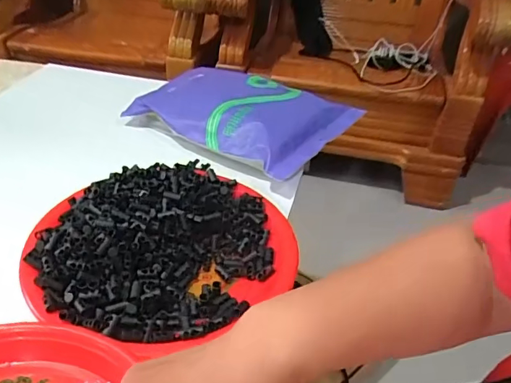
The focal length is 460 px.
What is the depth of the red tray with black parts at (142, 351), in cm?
45.0
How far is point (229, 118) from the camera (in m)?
0.632
